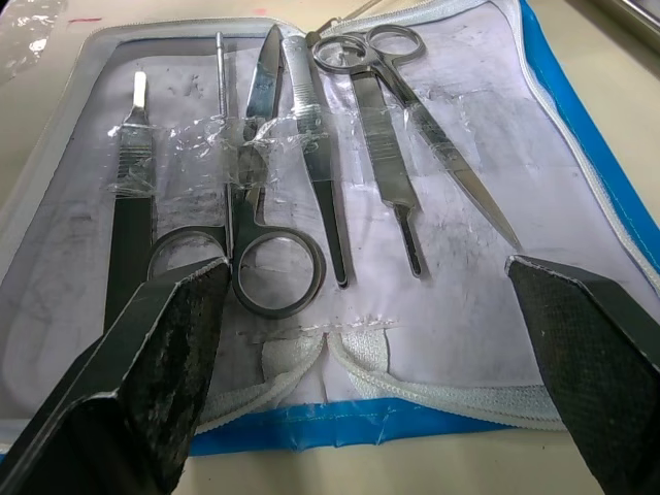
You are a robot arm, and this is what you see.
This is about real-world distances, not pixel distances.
What's the as-the-crow-flies distance from pixel [455, 64] to pixel [557, 340]? A rough figure will do. Answer in a sentence. Answer: The straight-line distance between pixel [455, 64] and pixel [557, 340] is 4 inches.
Compute the depth of pixel [455, 64] in camera coordinates. A rough figure will do. Answer in a sentence. Answer: Looking through the camera, pixel [455, 64] is about 6 inches away.
Give the depth of pixel [436, 337] relative to the camera. A rough figure will do. Answer in a sentence. Answer: The range from the camera to pixel [436, 337] is 4 inches.
So how far away from us is pixel [557, 340] in this picture? A rough figure will do. Answer in a sentence. Answer: Relative to the camera, pixel [557, 340] sits at a depth of 3 inches.
Which is more close to camera, pixel [293, 27] or pixel [142, 293]? Answer in a sentence. Answer: From the camera's viewpoint, the closer of pixel [293, 27] and pixel [142, 293] is pixel [142, 293].
